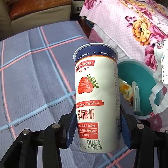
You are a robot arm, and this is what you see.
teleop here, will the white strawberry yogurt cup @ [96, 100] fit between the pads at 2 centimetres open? no
